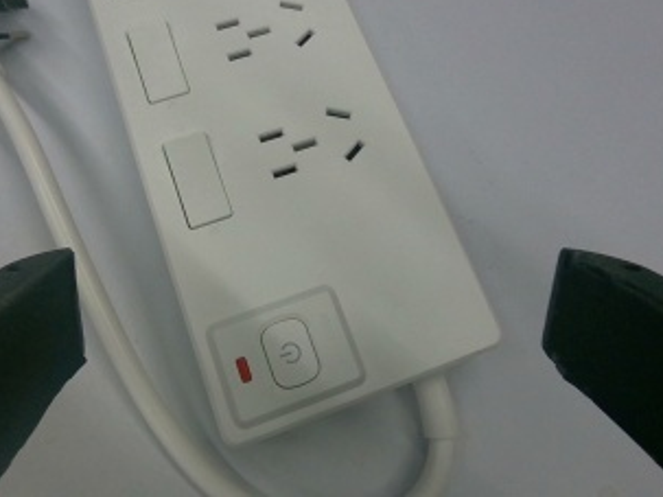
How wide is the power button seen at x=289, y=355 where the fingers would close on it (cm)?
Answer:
About 1.3 centimetres.
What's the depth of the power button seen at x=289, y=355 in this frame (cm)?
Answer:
That's 13.0 centimetres.
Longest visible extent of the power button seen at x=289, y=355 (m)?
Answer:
0.019 metres, roughly.
